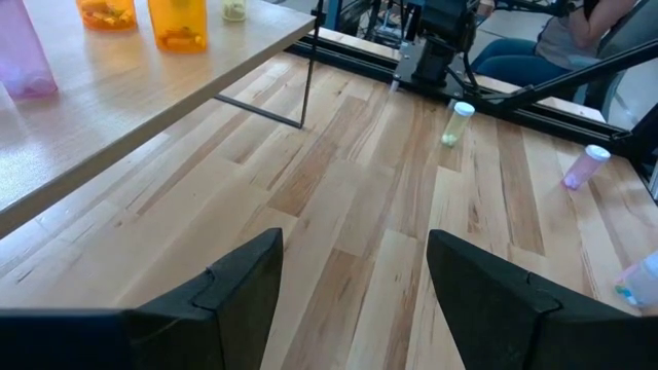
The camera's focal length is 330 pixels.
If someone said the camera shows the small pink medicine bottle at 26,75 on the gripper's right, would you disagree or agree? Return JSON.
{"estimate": "disagree"}
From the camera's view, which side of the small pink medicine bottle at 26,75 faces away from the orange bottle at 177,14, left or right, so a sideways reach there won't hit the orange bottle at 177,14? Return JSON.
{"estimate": "left"}
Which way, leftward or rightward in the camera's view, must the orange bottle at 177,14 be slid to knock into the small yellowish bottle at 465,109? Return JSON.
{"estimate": "rightward"}
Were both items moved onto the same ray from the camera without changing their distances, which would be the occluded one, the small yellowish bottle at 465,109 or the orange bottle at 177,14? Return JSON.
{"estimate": "the small yellowish bottle"}
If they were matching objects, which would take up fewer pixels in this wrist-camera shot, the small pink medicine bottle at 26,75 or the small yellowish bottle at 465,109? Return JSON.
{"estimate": "the small yellowish bottle"}
